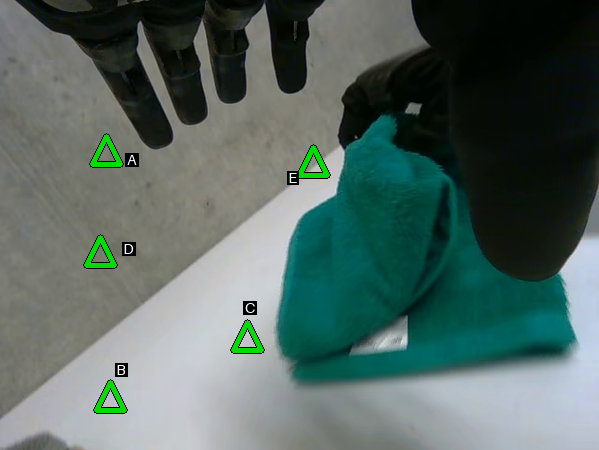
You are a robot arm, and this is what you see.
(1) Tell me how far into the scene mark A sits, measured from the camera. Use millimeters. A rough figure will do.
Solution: 627 mm, roughly.
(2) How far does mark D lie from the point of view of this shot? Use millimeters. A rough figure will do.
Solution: I'd say 622 mm.
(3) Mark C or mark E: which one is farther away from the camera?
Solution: I'd go with mark E.
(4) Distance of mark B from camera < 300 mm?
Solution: no
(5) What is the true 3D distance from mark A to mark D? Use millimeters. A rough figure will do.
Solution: I'd say 174 mm.
